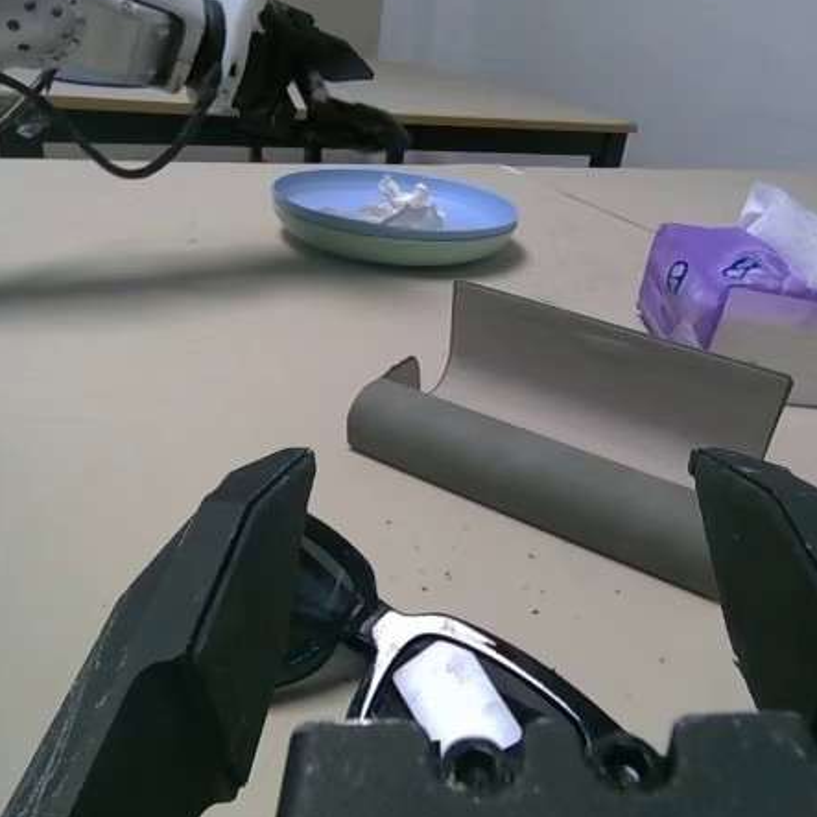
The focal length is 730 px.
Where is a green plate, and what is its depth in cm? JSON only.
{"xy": [382, 248], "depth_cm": 48.5}
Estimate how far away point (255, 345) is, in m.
0.36
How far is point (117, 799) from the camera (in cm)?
7.0
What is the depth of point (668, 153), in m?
1.98
